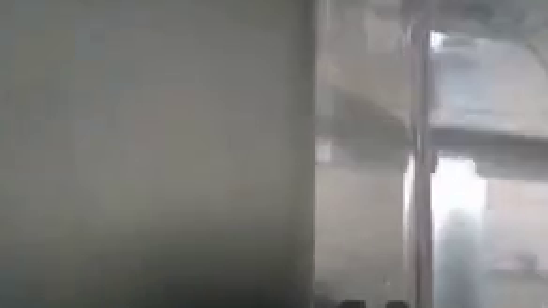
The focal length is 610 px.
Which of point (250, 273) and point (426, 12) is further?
point (426, 12)

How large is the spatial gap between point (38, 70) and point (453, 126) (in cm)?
11.8

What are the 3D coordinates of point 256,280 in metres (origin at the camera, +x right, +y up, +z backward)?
(-0.005, -0.035, -0.168)

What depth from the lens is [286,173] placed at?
0.174m

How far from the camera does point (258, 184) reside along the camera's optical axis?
0.567 ft

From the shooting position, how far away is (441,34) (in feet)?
0.621

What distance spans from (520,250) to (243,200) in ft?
0.281

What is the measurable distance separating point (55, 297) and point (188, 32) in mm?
80

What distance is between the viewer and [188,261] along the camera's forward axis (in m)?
0.167

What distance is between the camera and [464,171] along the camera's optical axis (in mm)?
181

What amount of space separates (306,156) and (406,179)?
0.030 m

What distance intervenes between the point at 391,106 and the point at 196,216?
0.066 meters

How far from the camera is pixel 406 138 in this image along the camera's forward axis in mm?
181

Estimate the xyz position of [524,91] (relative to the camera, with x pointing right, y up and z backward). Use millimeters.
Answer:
(79, 20, -190)

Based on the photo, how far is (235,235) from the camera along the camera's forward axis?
0.170 m

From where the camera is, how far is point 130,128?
171 mm

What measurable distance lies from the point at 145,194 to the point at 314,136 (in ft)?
0.164

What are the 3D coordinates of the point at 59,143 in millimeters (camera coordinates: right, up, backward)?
(-57, 2, -167)

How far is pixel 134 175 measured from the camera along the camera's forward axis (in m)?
0.169
